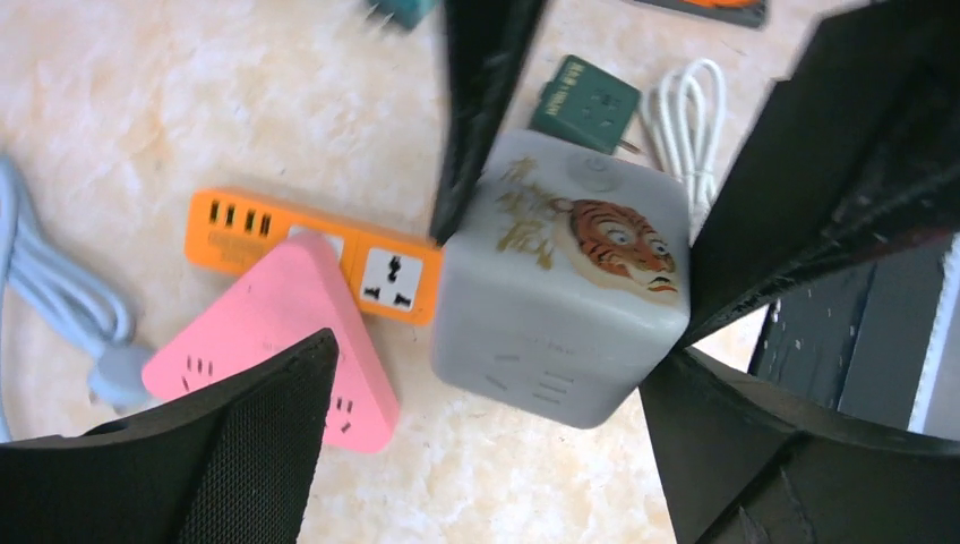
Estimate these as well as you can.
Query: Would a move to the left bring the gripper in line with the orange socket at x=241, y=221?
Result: yes
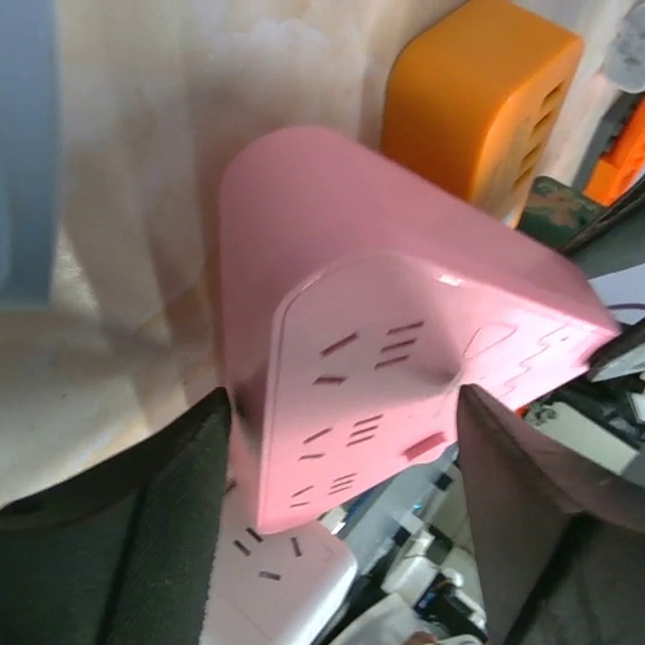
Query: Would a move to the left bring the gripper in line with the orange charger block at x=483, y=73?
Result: no
